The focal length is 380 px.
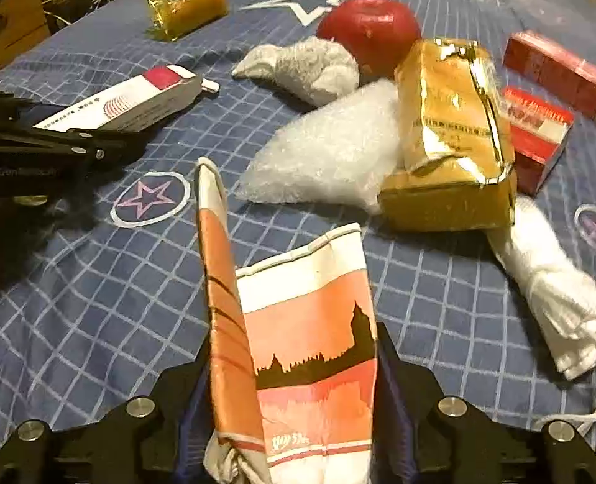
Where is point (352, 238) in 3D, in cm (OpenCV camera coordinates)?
(1.7, -0.1, 11.6)

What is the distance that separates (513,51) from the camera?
0.281 meters

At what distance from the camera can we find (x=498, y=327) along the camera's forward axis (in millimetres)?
131

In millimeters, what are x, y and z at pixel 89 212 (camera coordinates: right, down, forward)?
(-107, -15, 176)

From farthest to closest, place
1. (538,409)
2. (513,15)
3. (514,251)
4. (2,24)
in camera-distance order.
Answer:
(2,24), (513,15), (514,251), (538,409)

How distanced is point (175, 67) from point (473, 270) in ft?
0.713

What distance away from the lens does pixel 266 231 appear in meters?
0.163

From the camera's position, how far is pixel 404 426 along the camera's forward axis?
7.5 cm

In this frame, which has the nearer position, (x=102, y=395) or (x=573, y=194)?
(x=102, y=395)

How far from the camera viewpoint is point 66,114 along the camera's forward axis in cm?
18.5

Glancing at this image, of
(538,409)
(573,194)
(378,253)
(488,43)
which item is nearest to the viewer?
(538,409)

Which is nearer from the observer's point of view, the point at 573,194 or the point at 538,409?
the point at 538,409

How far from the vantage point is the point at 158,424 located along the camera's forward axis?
0.243 ft

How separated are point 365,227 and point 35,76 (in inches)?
13.59

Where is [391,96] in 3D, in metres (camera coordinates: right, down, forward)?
(0.049, -0.076, 0.187)

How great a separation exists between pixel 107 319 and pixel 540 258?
0.564 feet

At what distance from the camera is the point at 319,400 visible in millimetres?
103

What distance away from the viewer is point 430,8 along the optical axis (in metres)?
0.392

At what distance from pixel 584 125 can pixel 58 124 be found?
0.379 meters

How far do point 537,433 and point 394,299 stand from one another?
79 millimetres

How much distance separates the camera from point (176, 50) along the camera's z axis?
0.282 metres

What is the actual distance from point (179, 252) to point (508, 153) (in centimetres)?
14.3

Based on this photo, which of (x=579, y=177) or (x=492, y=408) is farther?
(x=579, y=177)
